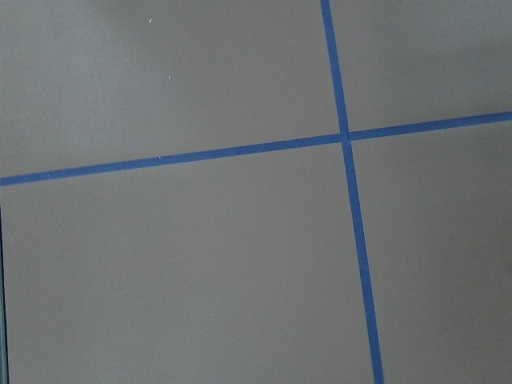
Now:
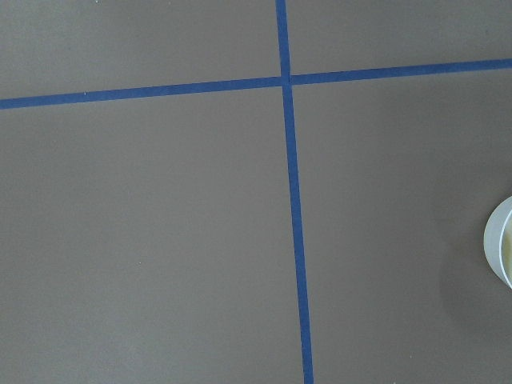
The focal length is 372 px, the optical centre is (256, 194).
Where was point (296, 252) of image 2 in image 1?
[365, 301]
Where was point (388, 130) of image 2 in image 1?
[447, 178]
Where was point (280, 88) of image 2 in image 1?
[340, 144]
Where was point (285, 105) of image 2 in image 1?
[345, 159]
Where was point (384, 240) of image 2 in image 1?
[453, 286]
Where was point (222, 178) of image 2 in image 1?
[288, 231]
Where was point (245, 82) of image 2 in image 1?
[306, 140]
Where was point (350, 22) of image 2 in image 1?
[402, 81]
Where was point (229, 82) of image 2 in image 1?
[291, 141]
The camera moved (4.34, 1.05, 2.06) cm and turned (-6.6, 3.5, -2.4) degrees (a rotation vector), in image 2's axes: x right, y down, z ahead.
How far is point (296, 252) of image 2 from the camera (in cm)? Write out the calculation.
Same point in image 1: (365, 301)
Lens distortion: small
Without the rotation = (365, 301) rotated by (6.6, -3.5, 2.4) degrees = (335, 258)
Disparity in x = 335 - 296 = 39 px
Pixels from centre = 335 - 256 = 79 px
Depth = (focal length * move right - pixels from centre * move ahead) / disparity = (372 * 4.34 - 79 * 2.06) / 39 = (1614.48 - 162.74) / 39 = 1451.74 / 39 = 37.2 cm
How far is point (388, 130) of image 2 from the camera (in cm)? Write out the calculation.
Same point in image 1: (447, 178)
Lens distortion: small
Without the rotation = (447, 178) rotated by (6.6, -3.5, 2.4) degrees = (422, 143)
Disparity in x = 422 - 388 = 34 px
Pixels from centre = 422 - 256 = 166 px
Depth = (focal length * move right - pixels from centre * move ahead) / disparity = (372 * 4.34 - 166 * 2.06) / 34 = (1614.48 - 341.96) / 34 = 1272.52 / 34 = 37.4 cm
